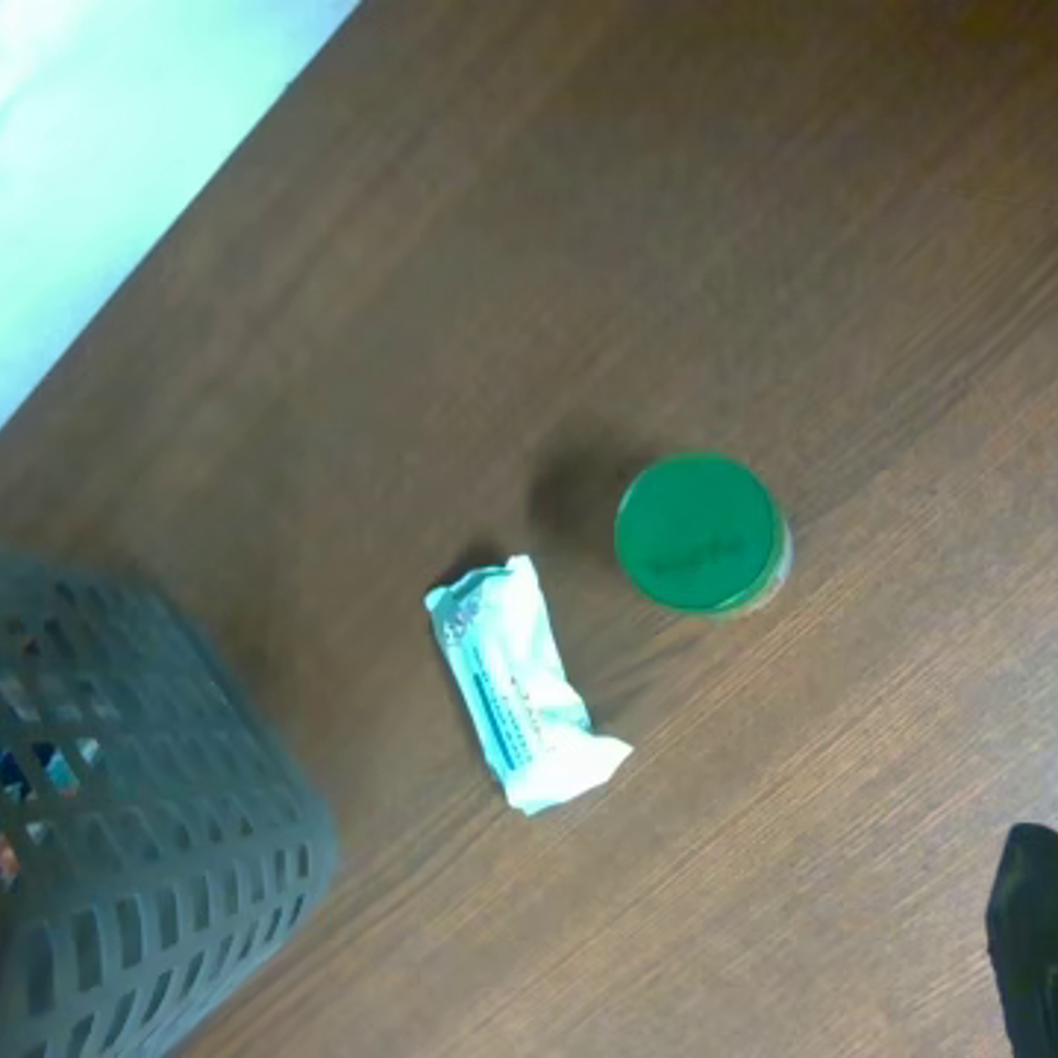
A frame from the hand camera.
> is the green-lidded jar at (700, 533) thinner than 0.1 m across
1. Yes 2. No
1
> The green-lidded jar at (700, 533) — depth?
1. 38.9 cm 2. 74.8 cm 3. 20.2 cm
1
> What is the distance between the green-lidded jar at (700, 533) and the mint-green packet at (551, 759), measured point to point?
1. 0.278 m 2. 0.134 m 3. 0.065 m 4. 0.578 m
2
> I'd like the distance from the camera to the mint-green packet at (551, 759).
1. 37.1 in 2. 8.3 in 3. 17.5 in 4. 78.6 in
3
